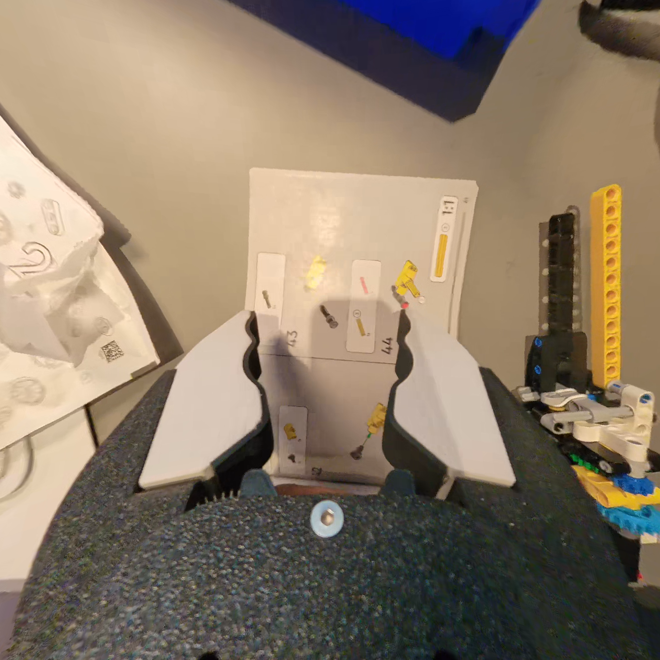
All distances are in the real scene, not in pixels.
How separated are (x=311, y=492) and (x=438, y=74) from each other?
245 mm

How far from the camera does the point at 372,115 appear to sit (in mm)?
149

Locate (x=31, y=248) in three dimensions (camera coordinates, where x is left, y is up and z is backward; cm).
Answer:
(16.0, 4.4, -14.8)

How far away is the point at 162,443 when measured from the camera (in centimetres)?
6.7

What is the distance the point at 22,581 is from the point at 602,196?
45.9cm

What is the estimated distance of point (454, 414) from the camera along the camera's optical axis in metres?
0.074

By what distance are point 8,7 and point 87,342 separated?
0.180 metres

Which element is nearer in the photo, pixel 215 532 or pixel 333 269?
pixel 215 532

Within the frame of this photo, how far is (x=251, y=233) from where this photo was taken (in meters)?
0.161

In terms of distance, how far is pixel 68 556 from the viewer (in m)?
0.048

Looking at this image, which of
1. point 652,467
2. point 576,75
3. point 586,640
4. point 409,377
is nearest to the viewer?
point 586,640

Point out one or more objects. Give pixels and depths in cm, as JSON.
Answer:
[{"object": "blue bin", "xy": [410, 35], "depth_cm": 14.0}, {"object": "torn white paper bag", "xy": [53, 303], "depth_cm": 16.4}, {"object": "open instruction booklet", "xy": [357, 221], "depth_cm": 15.7}]

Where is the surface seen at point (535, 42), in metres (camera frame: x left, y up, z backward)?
(-0.104, 0.145, -0.140)

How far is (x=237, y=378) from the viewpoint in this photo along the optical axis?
0.085 metres

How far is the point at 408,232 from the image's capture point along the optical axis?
0.157 m

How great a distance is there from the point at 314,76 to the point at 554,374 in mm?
208

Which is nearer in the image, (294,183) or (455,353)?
(455,353)

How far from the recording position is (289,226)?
0.159m
